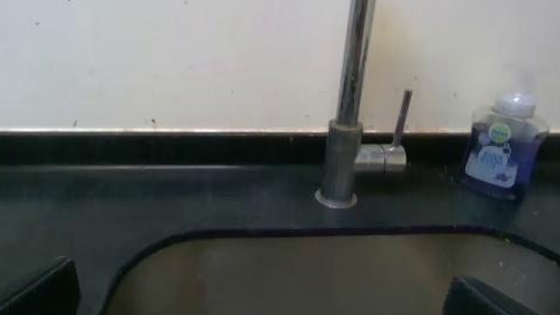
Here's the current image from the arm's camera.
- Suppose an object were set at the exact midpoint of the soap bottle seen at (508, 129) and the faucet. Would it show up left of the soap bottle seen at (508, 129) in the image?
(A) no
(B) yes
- B
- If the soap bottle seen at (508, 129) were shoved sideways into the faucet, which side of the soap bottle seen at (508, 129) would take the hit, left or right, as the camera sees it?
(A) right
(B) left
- B
